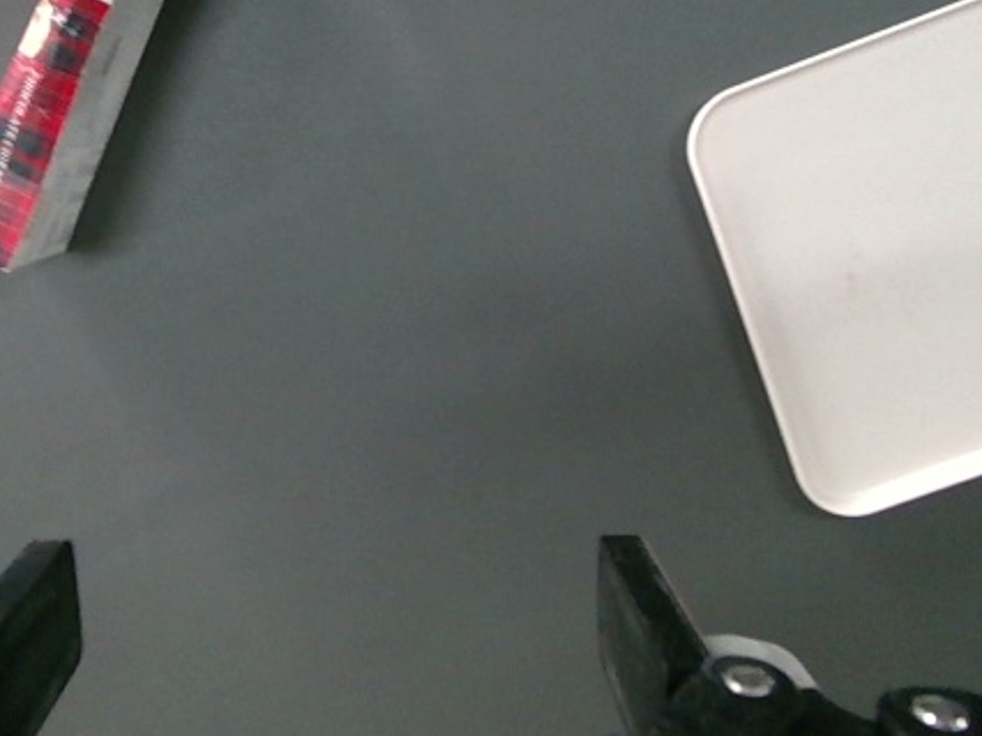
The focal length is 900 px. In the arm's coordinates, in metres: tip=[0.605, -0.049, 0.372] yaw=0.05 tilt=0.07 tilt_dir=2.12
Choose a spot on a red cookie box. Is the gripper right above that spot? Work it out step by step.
Red cookie box: pixel (79, 33)
Where the gripper would land: (394, 279)
Error right in the picture ≈ -0.147 m
Error up in the picture ≈ 0.131 m
Picture right, in the arm's axes = (cos(yaw), sin(yaw)) = (cos(0.05), sin(0.05)) = (0.999, 0.050)
Picture up, in the arm's axes = (-sin(yaw), cos(yaw)) = (-0.050, 0.999)
Move = error right * picture right + error up * picture up = -0.147 * (0.999, 0.050) + 0.131 * (-0.050, 0.999) = (-0.153, 0.124) m
New position = tip + move = (0.605, -0.049) + (-0.153, 0.124) = (0.452, 0.075) m
Length of the move = sqrt((-0.153)^2 + 0.124^2) = 0.197 m
Lined up (within 0.02 m)? 0.197 >= 0.02, so no
